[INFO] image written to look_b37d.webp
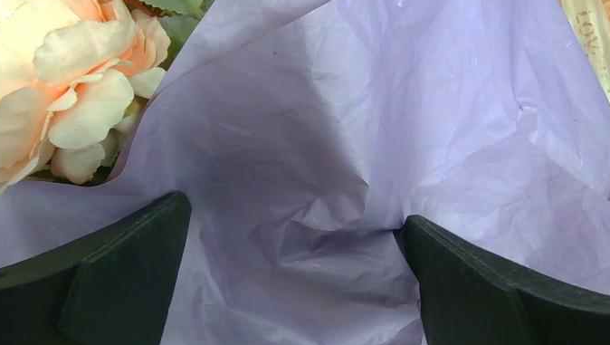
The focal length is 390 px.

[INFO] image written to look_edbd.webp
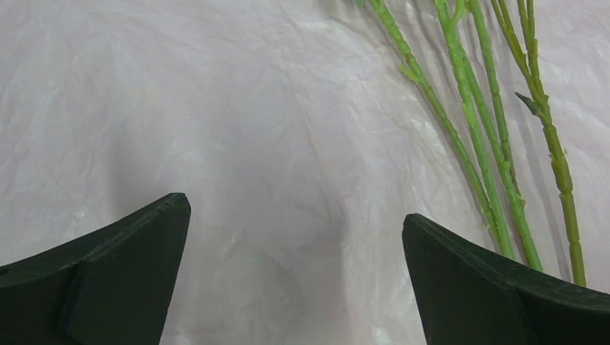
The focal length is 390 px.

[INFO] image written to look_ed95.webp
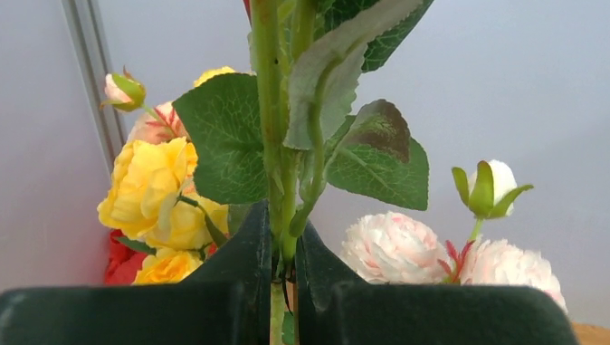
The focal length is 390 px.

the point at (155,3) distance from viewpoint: 49.3 cm
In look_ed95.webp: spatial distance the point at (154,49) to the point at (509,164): 51.1 cm
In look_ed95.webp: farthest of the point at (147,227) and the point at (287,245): the point at (147,227)
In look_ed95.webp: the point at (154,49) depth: 53.3 cm
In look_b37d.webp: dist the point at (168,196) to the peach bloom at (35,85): 4.6 cm
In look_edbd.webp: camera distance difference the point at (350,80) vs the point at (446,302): 10.5 cm
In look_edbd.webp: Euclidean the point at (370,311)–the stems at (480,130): 11.9 cm
